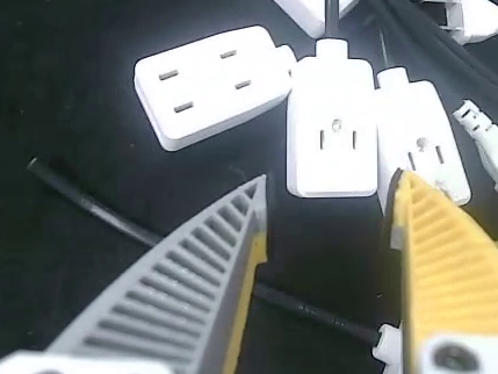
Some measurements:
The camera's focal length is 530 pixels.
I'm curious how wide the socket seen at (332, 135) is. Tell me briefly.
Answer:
roughly 30 mm
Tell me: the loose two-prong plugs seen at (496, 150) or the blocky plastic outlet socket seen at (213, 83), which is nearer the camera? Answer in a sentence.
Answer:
The nearer one is the blocky plastic outlet socket.
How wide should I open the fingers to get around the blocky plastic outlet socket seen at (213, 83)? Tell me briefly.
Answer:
About 31 mm, judging by the image.
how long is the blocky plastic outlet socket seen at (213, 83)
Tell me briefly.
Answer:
Looks like 55 mm.
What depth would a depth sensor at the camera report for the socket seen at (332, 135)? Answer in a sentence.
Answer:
Its depth is about 181 mm.
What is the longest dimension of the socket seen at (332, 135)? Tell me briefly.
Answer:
About 56 mm, I think.
